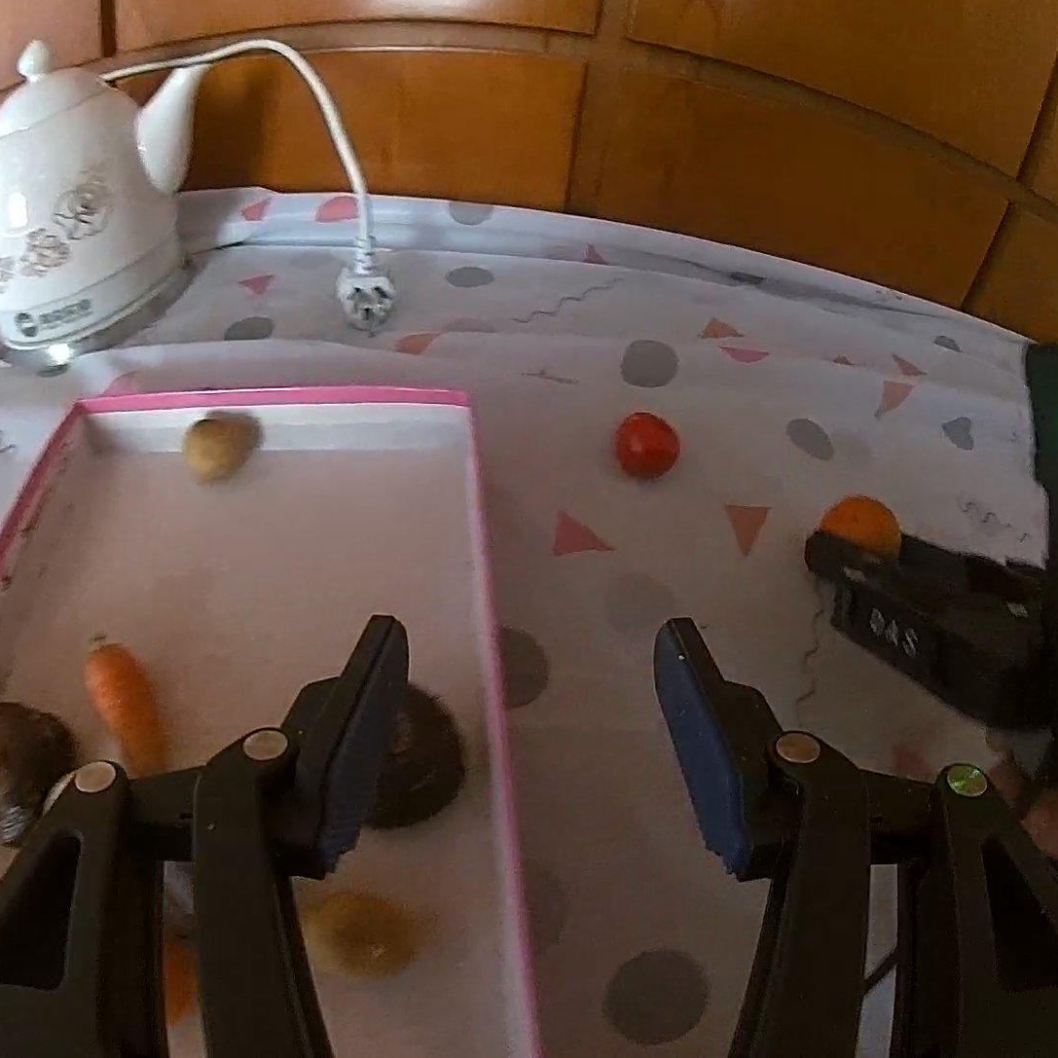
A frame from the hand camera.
* **estimated 3D distance, the brown round fruit at <217, 445> to the red tomato at <643, 440>:** 17.8 cm
* **grip width for the red tomato:** 3.0 cm
* **the red tomato or the brown round fruit at <217, 445> in front:** The brown round fruit
